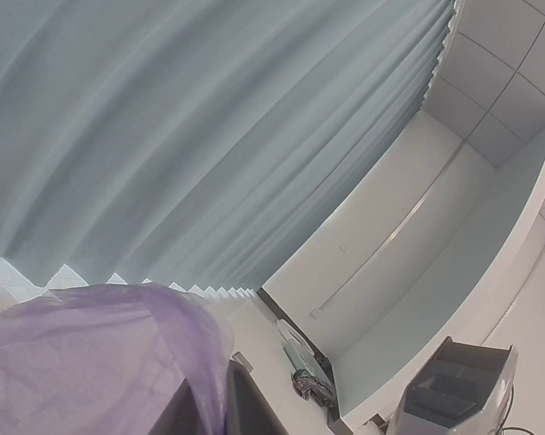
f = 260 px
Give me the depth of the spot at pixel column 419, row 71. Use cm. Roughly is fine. 168 cm
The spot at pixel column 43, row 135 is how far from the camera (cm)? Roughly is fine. 28 cm
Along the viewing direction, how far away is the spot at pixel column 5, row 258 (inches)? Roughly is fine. 14 in
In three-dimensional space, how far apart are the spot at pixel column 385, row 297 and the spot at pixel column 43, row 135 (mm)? 2667 mm
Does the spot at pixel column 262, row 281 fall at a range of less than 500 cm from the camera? yes
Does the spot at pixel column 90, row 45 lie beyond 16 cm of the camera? yes
